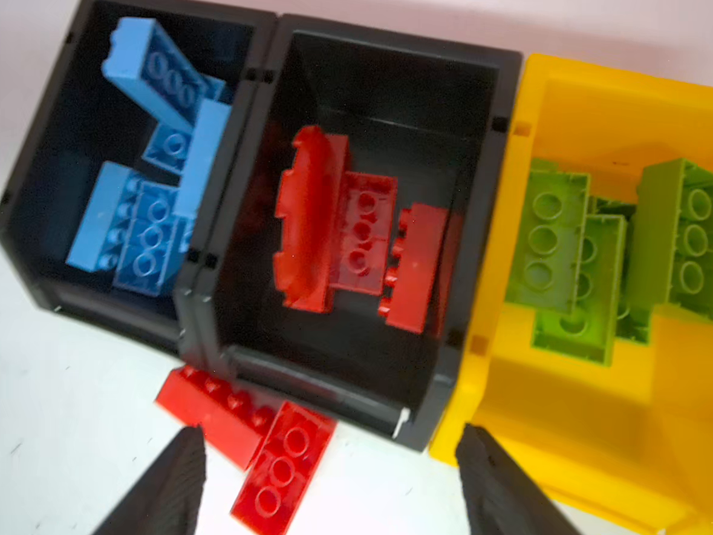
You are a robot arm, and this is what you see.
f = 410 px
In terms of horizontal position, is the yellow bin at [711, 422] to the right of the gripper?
yes

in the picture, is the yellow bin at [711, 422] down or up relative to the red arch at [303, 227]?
down

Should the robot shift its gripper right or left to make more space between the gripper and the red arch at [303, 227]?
right

